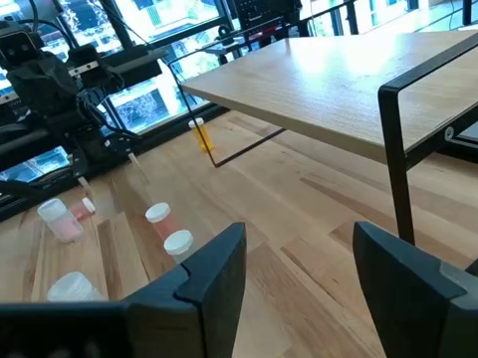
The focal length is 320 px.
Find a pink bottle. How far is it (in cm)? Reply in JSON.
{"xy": [160, 218], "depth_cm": 34.8}
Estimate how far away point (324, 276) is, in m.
0.294
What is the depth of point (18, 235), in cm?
54.9
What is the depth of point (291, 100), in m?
0.268
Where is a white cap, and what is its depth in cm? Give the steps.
Pixel: (178, 243)
Opposite edges: (165, 249), (191, 236)
Size in pixels = sqrt((191 - 165)^2 + (249 - 236)^2) = 29 px
Physical size: about 2.6 cm
Depth = focal length * physical size / size in pixels = 320 * 2.6 / 29 = 28.7 cm
